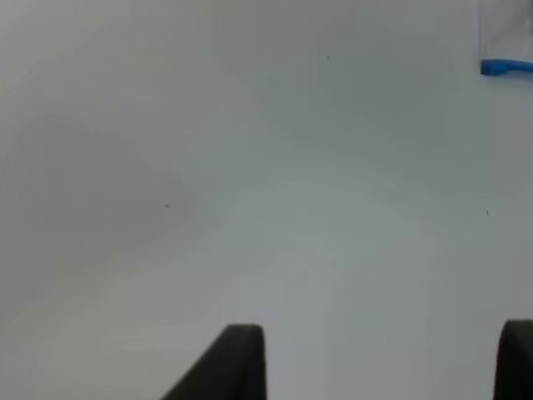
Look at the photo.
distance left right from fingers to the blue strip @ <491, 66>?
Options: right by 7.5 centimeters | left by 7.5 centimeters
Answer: right by 7.5 centimeters
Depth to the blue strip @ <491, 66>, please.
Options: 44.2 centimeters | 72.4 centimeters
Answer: 44.2 centimeters
